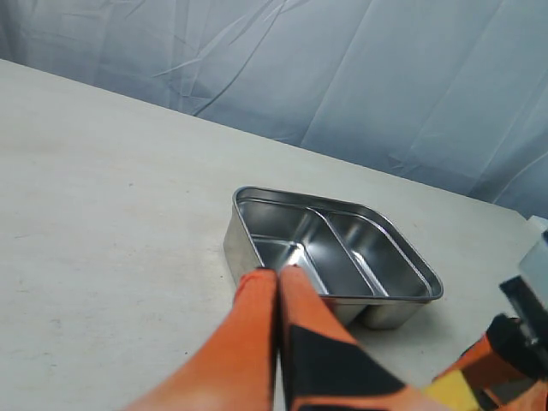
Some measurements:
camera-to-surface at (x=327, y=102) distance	841 mm.
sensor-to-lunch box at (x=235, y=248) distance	415 mm.
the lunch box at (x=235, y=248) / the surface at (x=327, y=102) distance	506 mm.
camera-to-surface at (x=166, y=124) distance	633 mm.
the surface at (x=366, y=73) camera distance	822 mm.
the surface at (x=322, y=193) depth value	671 mm.
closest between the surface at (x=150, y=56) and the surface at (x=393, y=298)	The surface at (x=393, y=298).
